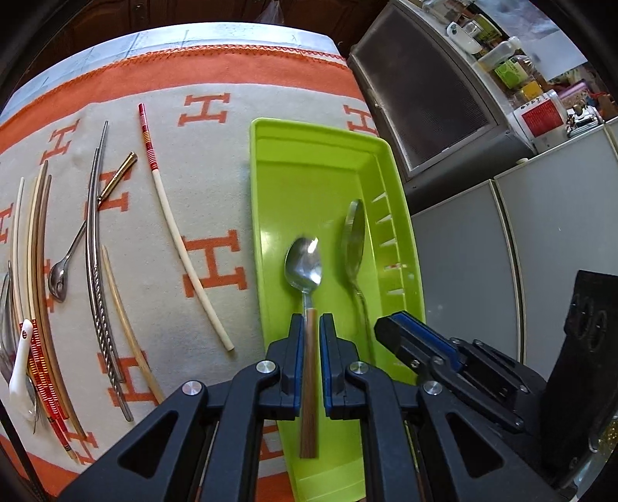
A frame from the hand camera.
distance between the wooden-handled spoon @ (x=303, y=267) and the cabinet @ (x=425, y=97)	59 cm
estimated depth of pixel (x=377, y=93)	58 cm
the wooden-handled spoon @ (x=303, y=267) z-depth	17 cm
measured depth of the green tray @ (x=309, y=162)	20 cm
camera depth of the cabinet @ (x=425, y=97)	45 cm
the metal spoon @ (x=354, y=239) depth (from camera)	18 cm
Euclidean the green tray @ (x=309, y=162)–pixel (x=284, y=317)	13 cm
